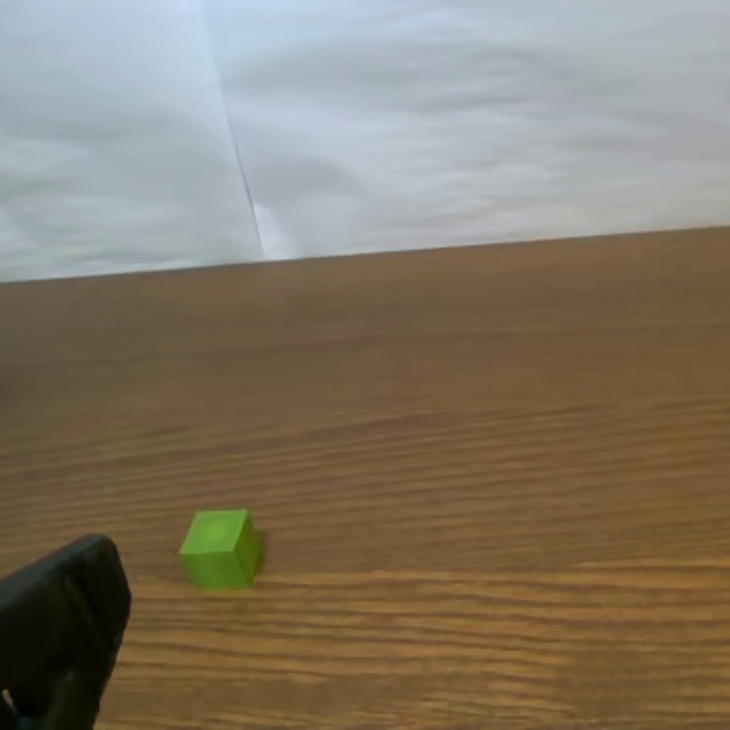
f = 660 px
Q1. If I'm looking through this camera, how far away is the green cube? Round it.
A1. 12 inches

